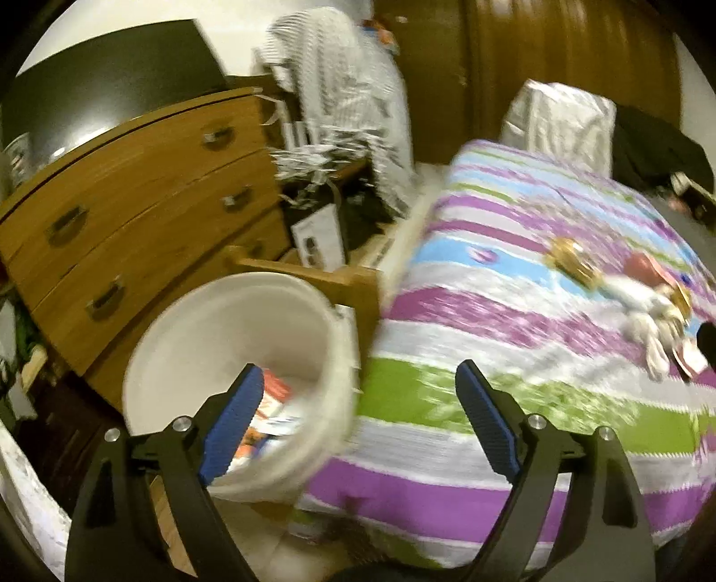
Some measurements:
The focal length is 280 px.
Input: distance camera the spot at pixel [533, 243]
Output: 38.2 cm
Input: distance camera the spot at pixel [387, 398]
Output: 21.5 cm
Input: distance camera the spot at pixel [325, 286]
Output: 32.6 cm
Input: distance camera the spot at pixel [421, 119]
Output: 211.8 cm
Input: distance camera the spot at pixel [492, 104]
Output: 148.2 cm
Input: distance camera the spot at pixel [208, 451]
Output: 6.2 cm
